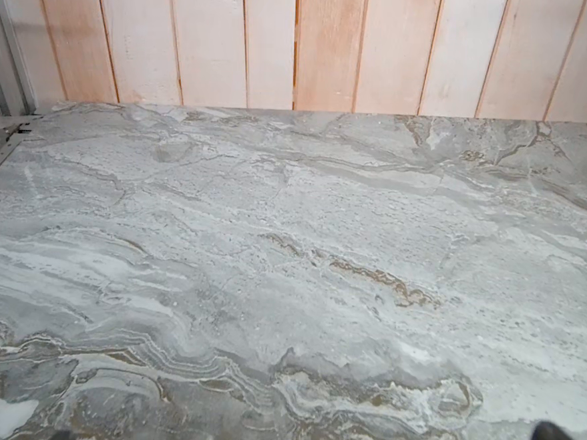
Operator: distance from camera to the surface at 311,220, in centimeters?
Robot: roughly 32.6 centimeters
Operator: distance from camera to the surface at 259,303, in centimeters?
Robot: roughly 27.0 centimeters
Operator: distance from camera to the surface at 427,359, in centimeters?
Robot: roughly 24.5 centimeters
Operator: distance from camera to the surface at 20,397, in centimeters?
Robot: roughly 22.3 centimeters
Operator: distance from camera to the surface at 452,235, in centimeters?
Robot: roughly 32.0 centimeters
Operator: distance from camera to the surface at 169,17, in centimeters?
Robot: roughly 42.9 centimeters
